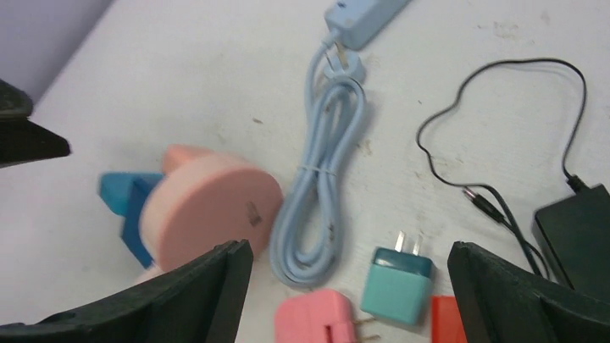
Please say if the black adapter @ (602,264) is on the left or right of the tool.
right

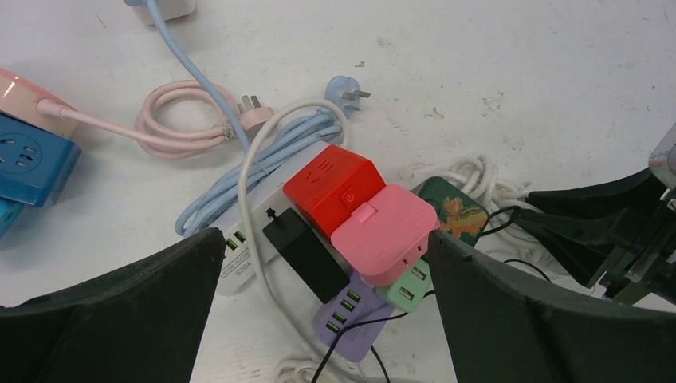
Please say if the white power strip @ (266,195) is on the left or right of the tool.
left

